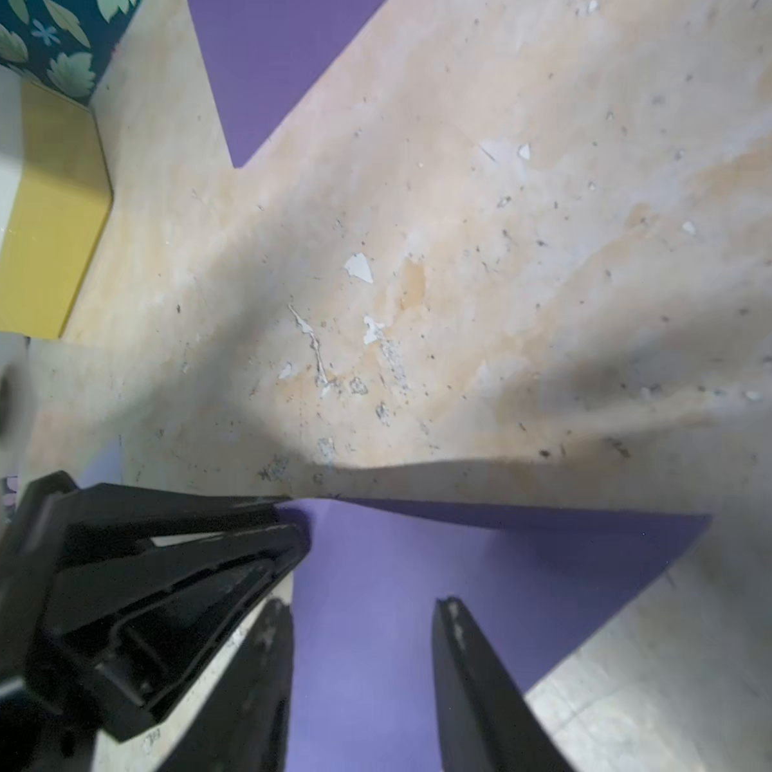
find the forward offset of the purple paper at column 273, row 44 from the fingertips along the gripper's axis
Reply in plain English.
Approximately 18.9 centimetres.
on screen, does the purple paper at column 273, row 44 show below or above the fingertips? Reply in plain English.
The purple paper at column 273, row 44 appears above the fingertips in the picture.
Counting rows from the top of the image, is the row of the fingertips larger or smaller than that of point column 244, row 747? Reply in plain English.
The row number is smaller for the fingertips.
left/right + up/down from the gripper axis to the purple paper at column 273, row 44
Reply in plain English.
Move 3.9 centimetres left and 12.8 centimetres up.
